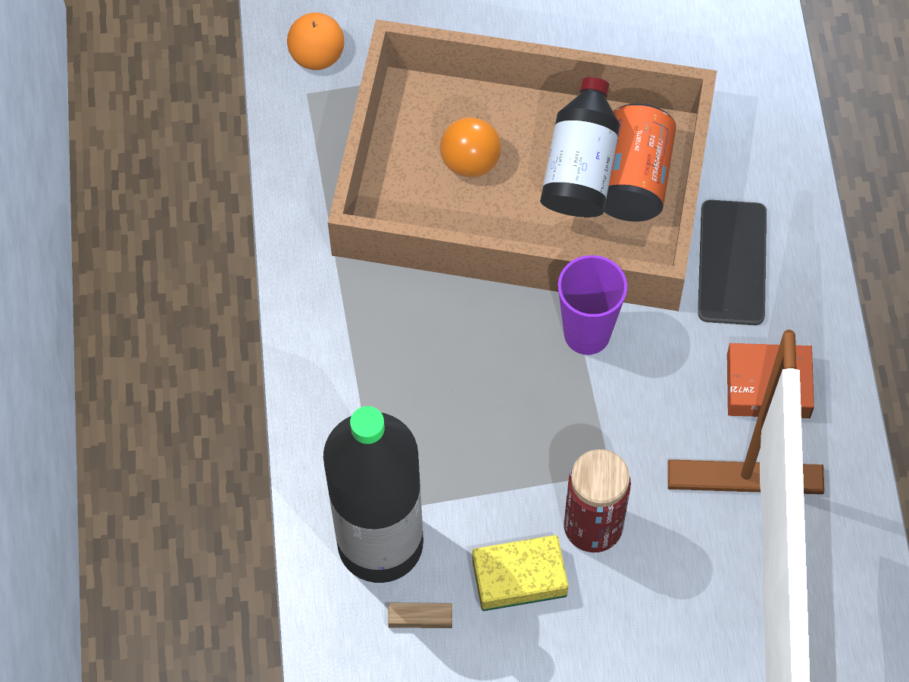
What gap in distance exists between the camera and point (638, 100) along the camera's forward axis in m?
2.418

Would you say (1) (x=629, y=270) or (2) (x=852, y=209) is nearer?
(1) (x=629, y=270)

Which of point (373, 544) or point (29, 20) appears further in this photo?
point (29, 20)

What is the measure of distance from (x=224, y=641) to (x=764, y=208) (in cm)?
98.2

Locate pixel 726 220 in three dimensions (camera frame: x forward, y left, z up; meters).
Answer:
(2.357, -0.296, 0.132)

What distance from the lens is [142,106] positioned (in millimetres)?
3224

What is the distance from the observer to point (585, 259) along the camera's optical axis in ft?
7.284

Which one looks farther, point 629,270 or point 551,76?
point 551,76

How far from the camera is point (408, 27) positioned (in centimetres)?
238.7

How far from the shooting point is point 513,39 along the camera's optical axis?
2.469 m

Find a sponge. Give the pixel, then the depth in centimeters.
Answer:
[520,573], 216.0 centimeters

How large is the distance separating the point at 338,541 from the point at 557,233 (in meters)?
0.442

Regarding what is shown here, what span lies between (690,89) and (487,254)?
0.307m

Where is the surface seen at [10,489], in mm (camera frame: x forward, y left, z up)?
(2447, 502, -168)

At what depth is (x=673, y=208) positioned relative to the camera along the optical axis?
2.369m

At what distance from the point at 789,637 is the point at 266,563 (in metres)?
1.234

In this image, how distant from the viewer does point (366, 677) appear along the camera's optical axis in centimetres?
214.8

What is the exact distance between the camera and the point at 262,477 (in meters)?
2.968
